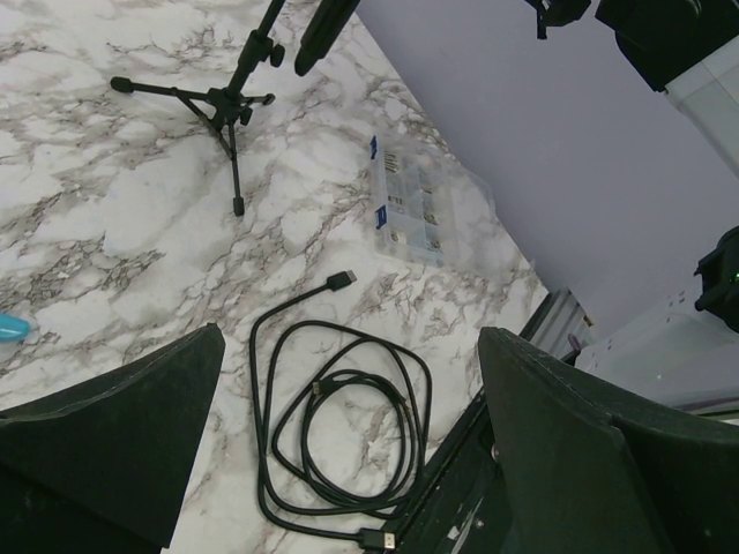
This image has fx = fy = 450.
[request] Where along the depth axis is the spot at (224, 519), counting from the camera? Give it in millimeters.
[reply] 410
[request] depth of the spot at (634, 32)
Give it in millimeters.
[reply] 287
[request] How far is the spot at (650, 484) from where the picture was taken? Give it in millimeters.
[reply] 60
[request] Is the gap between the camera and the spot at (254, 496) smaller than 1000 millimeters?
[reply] Yes.
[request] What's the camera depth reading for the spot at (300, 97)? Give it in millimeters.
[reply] 659
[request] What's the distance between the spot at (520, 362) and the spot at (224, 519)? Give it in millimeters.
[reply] 399
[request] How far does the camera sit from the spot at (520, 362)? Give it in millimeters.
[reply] 109
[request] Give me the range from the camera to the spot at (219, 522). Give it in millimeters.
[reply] 408
